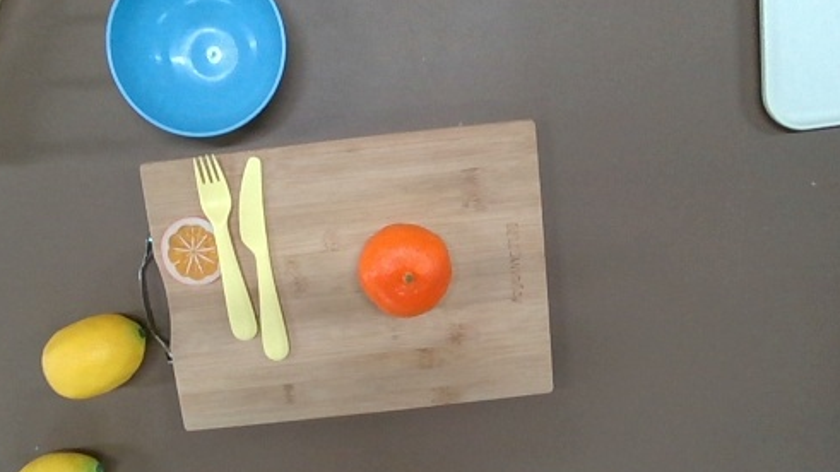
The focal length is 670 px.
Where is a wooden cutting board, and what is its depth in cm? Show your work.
Location: (483, 329)
Edge pixels: (167, 297), (545, 256)
Size in the image = √((545 - 167)² + (297 - 256)²) = 380 px
True size ≈ 32.5 cm
Depth = focal length · true size / size in the image = 670 · 32.5 / 380 = 57.3 cm
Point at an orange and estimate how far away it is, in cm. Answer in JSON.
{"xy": [406, 269], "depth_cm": 50.8}
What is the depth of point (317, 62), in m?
0.551
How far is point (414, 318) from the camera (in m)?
0.573
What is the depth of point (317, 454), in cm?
60.6
